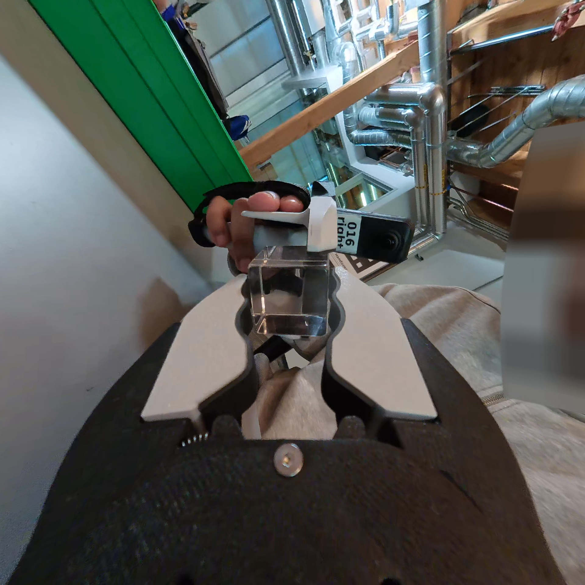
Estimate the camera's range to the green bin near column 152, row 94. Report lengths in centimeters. 28.2 cm or so.
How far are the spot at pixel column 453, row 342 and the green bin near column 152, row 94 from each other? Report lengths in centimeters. Roughly 48.7 cm.
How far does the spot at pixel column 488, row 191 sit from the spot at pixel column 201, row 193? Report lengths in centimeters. Around 394.5 cm.
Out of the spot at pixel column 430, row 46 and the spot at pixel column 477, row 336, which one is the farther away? The spot at pixel column 430, row 46 is further.
